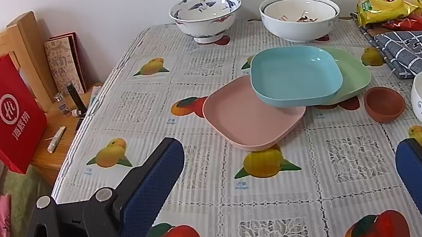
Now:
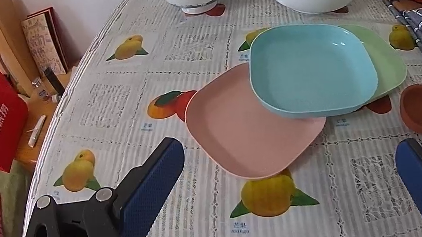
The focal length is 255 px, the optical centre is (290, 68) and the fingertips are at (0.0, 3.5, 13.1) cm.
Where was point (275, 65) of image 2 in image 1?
[268, 72]
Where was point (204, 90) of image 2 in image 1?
[216, 93]
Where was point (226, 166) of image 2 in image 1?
[232, 142]
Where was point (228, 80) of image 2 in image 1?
[234, 87]
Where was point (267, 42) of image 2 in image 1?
[263, 60]
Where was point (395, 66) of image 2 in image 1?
[364, 76]
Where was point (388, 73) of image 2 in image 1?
[356, 80]
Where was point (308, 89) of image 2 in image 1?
[293, 91]
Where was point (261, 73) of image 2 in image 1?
[258, 77]
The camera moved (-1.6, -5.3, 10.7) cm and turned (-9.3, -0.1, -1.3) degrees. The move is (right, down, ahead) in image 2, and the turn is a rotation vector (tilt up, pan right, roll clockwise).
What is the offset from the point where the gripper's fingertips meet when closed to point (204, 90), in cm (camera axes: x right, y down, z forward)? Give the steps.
Same point in image 1: (216, 93)
Lens distortion: small
Without the rotation = (216, 93) rotated by (9.3, 0.1, 1.3) degrees = (217, 50)
Shift in y = 50 - 90 = -40 px
Pixels from centre = 50 - 68 = -18 px
Depth = (focal length * move down - pixels from centre * move ahead) / shift = (255 * (-5.3) - (-18) * 10.7) / (-40) = (-1351.5 - (-192.6)) / (-40) = -1158.9 / (-40) = 29.0 cm
Right of the camera: about -10.2 cm
Down from the camera: about 2.6 cm
From the fingertips = (right, down, depth) - fingertips = (-10.2, 2.6, 29.0) - (0.0, 3.5, 13.1) = (-10.2, -0.9, 15.9) cm
Between the fingers? no
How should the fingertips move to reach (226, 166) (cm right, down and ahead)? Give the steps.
Same point in image 1: (232, 142)
Lens distortion: significant, but it mostly cancels in the depth
Without the rotation = (232, 142) rotated by (9.3, 0.1, 1.3) degrees = (233, 97)
Shift in y = 97 - 166 = -69 px
Pixels from centre = 97 - 68 = 29 px
Depth = (focal length * move down - pixels from centre * move ahead) / shift = (255 * (-5.3) - 29 * 10.7) / (-69) = (-1351.5 - 310.3) / (-69) = -1661.8 / (-69) = 24.1 cm
Right of the camera: about -6.6 cm
Down from the camera: about 10.0 cm
From the fingertips = (right, down, depth) - fingertips = (-6.6, 10.0, 24.1) - (0.0, 3.5, 13.1) = (-6.6, 6.5, 11.0) cm
Between the fingers? no
